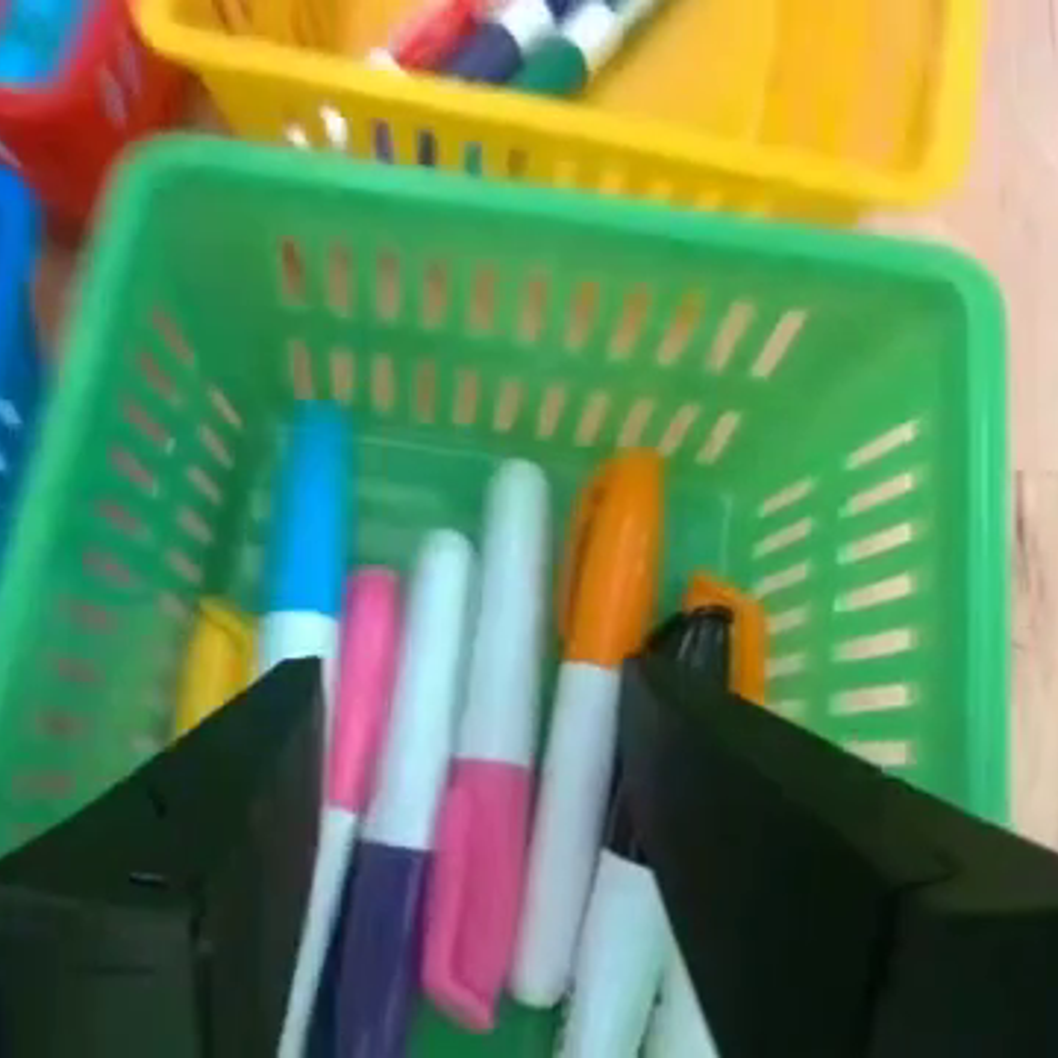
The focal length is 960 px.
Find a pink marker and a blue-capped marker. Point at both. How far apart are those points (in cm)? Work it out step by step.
Pink marker: at (477, 886), depth ≈ 13.9 cm
Blue-capped marker: at (307, 556), depth ≈ 14.9 cm
Offset in the image plane ≈ 5.5 cm
Depth offset = 14.9 - 13.9 = 1.0 cm
Total distance = √(offset in the image plane² + depth offset²) = √(5.5² + 1.0²) = 5.6 cm
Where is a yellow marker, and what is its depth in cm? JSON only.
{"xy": [221, 650], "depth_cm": 14.8}
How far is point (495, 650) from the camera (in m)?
0.150
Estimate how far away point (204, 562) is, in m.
0.158
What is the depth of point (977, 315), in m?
0.116
